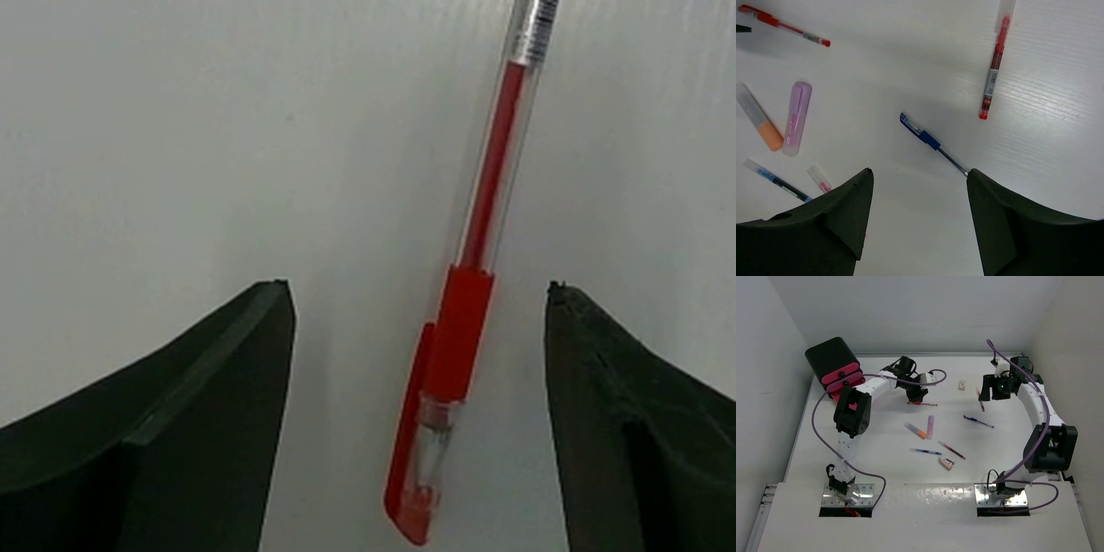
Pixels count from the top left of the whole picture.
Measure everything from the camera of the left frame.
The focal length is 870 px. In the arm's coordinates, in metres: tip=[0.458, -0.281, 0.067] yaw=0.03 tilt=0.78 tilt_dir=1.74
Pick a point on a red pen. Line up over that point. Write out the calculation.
Red pen: pixel (484, 192)
Where the gripper would land: (445, 262)
Gap right in the image ~ 0.009 m
Gap up in the image ~ 0.017 m
Image right, in the arm's axes = (cos(yaw), sin(yaw)) = (cos(0.03), sin(0.03)) = (1.000, 0.030)
Image up, in the arm's axes = (-sin(yaw), cos(yaw)) = (-0.030, 1.000)
Move = gap right * image right + gap up * image up = 0.009 * (1.000, 0.030) + 0.017 * (-0.030, 1.000) = (0.008, 0.017) m
Goal = tip + move = (0.458, -0.281) + (0.008, 0.017) = (0.466, -0.264) m
Distance to move = sqrt(0.008**2 + 0.017**2) = 0.019 m
Lined up already (within 0.02 m)? 0.019 < 0.02, so yes
